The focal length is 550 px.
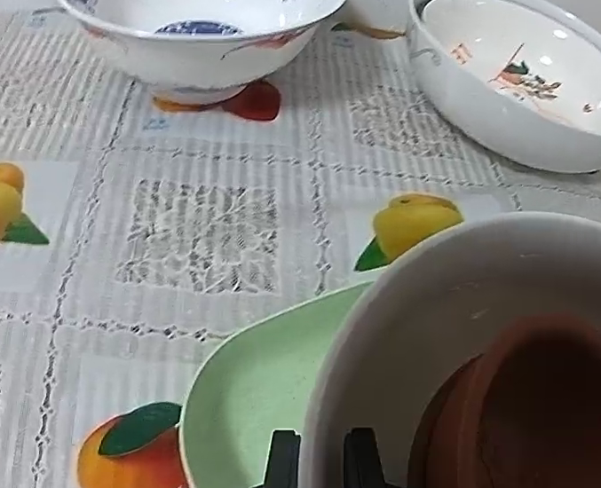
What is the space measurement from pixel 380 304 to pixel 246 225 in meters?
0.19

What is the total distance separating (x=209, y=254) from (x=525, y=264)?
0.579 ft

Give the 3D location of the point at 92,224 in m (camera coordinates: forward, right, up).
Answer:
(0.273, -0.109, 0.012)

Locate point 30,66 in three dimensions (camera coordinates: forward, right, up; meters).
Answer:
(0.348, -0.194, 0.133)

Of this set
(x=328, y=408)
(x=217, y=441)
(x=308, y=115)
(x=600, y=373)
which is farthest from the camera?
(x=308, y=115)

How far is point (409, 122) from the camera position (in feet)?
1.20

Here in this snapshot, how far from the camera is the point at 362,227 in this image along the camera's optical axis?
29.0 centimetres

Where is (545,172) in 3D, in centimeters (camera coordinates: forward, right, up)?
(35.7, 17.1, 5.4)

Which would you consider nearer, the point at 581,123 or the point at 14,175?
the point at 14,175

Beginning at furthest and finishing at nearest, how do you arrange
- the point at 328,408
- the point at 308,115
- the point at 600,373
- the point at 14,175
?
the point at 308,115 → the point at 14,175 → the point at 600,373 → the point at 328,408

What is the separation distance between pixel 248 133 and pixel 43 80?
155 millimetres

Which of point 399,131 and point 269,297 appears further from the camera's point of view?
point 399,131

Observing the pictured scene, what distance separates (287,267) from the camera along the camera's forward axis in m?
0.27

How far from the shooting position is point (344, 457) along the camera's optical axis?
96mm

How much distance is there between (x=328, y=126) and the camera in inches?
13.64

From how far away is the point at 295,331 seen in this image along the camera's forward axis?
217mm

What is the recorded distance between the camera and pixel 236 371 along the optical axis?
0.21m

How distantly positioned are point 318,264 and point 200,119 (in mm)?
129

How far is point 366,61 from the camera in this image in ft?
1.33

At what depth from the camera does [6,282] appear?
0.24 m

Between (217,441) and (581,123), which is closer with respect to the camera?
(217,441)

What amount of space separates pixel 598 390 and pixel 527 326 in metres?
0.03

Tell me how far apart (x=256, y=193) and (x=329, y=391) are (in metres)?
0.22
